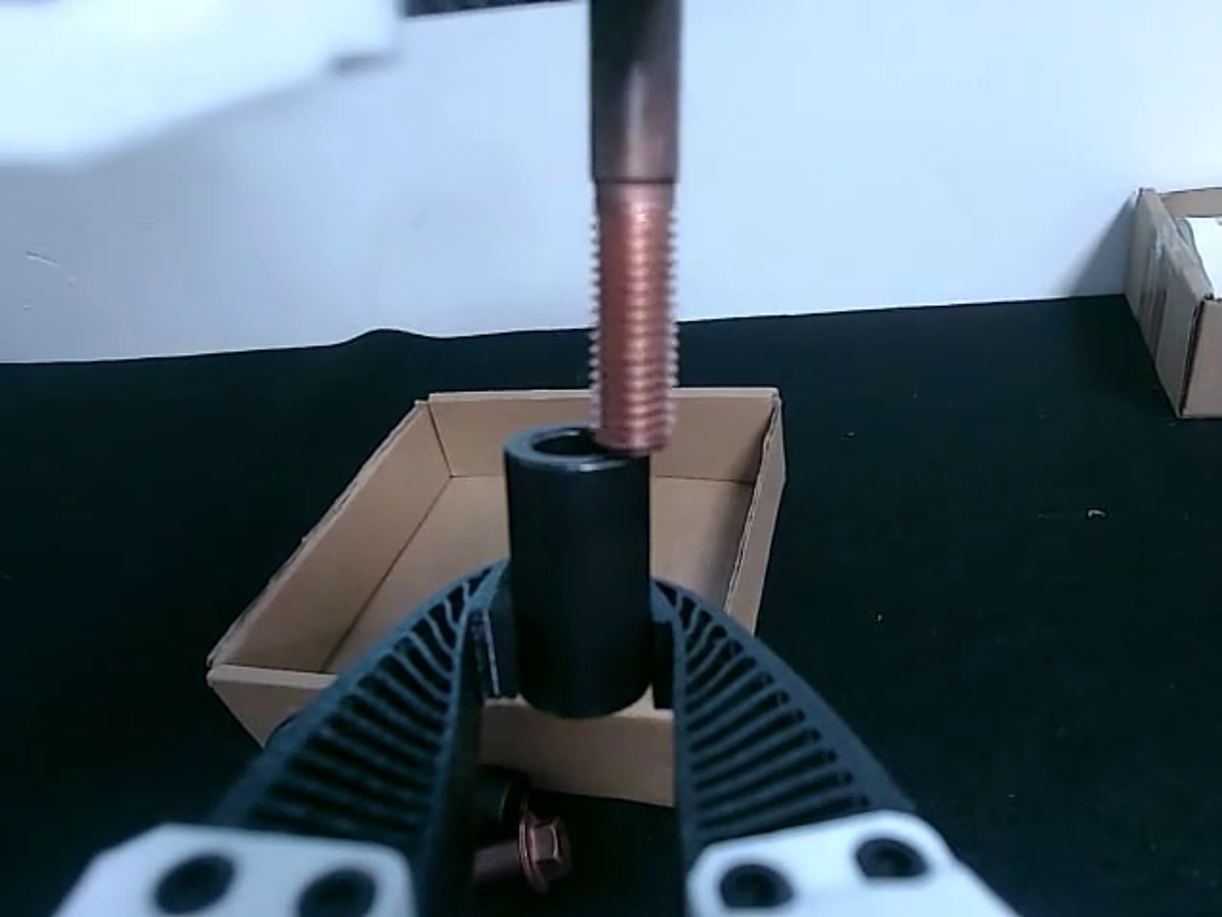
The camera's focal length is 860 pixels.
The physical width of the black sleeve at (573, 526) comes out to 19 millimetres.
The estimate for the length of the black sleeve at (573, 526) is 40 millimetres.
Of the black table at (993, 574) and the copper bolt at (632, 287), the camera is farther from the black table.
